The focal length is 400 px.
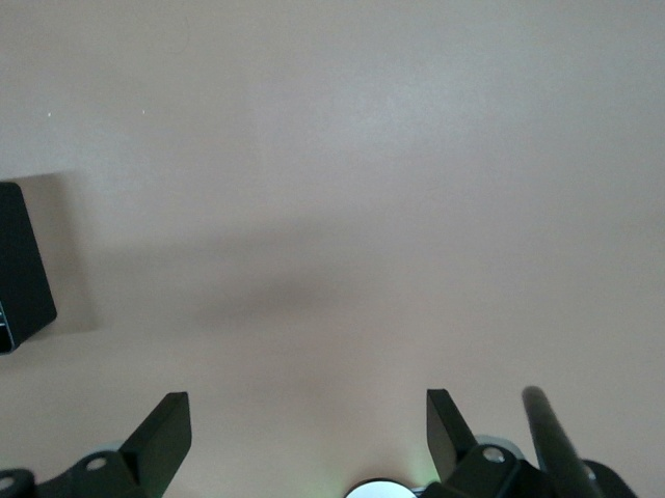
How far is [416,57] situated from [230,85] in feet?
0.863

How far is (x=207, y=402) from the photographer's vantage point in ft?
2.226

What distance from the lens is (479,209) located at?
1.963ft

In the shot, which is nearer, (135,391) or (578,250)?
(578,250)

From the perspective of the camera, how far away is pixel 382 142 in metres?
0.580

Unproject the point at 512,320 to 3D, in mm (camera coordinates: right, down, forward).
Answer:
(282, 110, 636)

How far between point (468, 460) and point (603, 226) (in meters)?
0.625

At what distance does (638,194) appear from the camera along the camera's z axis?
589 mm

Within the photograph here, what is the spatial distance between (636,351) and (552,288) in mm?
182

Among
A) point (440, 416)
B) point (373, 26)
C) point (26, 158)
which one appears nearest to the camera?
point (440, 416)

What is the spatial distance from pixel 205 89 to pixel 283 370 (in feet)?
1.472

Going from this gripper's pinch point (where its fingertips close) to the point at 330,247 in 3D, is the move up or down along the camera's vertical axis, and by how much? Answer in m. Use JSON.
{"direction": "up", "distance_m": 0.065}

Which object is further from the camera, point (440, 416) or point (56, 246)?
point (56, 246)

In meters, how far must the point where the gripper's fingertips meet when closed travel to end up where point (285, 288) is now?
0.472

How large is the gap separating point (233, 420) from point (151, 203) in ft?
1.264

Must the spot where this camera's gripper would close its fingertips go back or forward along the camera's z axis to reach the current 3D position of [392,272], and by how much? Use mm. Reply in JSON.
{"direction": "forward", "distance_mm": 458}

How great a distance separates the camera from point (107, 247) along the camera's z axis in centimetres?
62.1

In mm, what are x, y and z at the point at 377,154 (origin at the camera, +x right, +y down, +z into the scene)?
(62, -140, 583)

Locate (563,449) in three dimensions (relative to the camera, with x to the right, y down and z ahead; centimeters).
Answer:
(6.1, 5.3, 10.7)

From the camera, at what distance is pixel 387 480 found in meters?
0.696

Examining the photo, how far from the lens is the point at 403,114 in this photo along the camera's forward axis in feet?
1.871

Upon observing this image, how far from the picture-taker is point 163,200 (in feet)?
1.981

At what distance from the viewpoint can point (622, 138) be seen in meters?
0.572

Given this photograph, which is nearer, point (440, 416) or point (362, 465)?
point (440, 416)

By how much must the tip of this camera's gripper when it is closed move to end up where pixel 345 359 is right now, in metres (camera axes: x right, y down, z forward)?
(0.028, 0.118, 0.492)

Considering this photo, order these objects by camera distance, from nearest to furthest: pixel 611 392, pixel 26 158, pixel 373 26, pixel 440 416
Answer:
pixel 440 416
pixel 373 26
pixel 26 158
pixel 611 392

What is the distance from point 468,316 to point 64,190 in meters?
0.651
